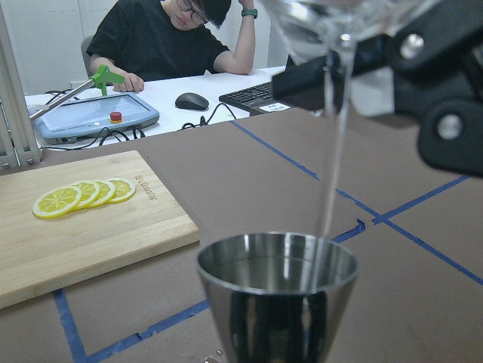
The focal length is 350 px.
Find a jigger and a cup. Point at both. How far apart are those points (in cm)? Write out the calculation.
Jigger: at (277, 296), depth ≈ 9.5 cm
Cup: at (340, 18), depth ≈ 8.5 cm
Offset in the image plane ≈ 7.2 cm
Depth offset = 9.5 - 8.5 = 1.0 cm
Straight-line distance = √(offset in the image plane² + depth offset²) = √(7.2² + 1.0²) = 7.3 cm
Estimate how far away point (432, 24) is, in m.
0.071
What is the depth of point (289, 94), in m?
0.107
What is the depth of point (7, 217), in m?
0.414
